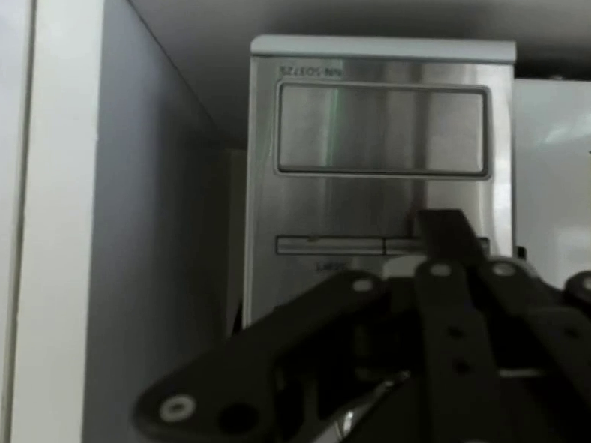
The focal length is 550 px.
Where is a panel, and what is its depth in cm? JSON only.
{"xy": [332, 205], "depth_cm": 17.3}
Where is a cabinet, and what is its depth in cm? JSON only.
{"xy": [70, 248], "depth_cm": 15.7}
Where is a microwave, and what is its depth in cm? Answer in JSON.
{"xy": [545, 158], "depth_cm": 21.1}
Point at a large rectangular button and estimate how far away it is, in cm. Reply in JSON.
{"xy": [382, 130], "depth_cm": 17.4}
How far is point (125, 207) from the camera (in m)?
0.190
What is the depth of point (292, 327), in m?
0.104
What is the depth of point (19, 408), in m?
0.153
